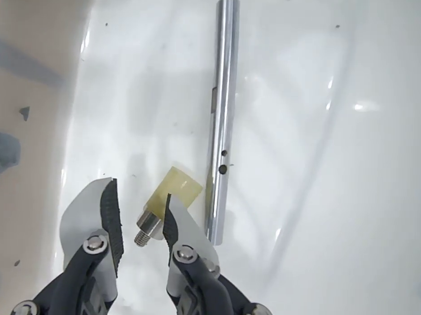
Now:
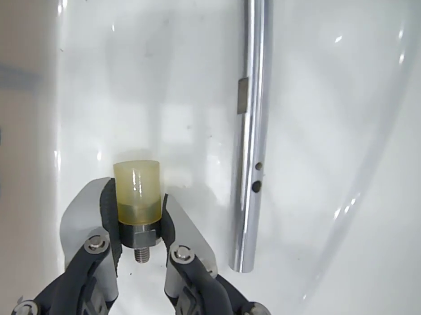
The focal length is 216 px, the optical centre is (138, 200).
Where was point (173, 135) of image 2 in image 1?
[162, 129]
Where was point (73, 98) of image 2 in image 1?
[87, 97]
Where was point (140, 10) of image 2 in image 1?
[144, 36]
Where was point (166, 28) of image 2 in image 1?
[162, 50]
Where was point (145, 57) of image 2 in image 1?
[145, 70]
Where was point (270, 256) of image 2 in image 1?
[239, 236]
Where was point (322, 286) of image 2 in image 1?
[285, 266]
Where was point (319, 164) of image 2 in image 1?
[276, 156]
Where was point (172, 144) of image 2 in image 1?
[161, 136]
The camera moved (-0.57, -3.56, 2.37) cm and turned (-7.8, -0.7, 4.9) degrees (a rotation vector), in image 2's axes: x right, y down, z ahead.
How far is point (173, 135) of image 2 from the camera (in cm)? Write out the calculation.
Same point in image 1: (162, 129)
Lens distortion: small
With the camera's turn undone = (162, 129) rotated by (7.8, 0.7, -4.9) degrees = (158, 93)
Shift in y = 93 − 135 = -42 px
Pixels from centre = 93 − 200 = -107 px
Depth = (focal length × move down − pixels from centre × move ahead) / shift = (216 × (-3.56) − (-107) × 2.37) / (-42) = (-768.96 − (-253.59)) / (-42) = -515.37 / (-42) = 12.3 cm
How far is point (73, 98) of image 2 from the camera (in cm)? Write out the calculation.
Same point in image 1: (87, 97)
Lens distortion: small
With the camera's turn undone = (87, 97) rotated by (7.8, 0.7, -4.9) degrees = (75, 64)
Shift in y = 64 − 98 = -34 px
Pixels from centre = 64 − 200 = -136 px
Depth = (focal length × move down − pixels from centre × move ahead) / shift = (216 × (-3.56) − (-136) × 2.37) / (-34) = (-768.96 − (-322.32)) / (-34) = -446.64 / (-34) = 13.1 cm
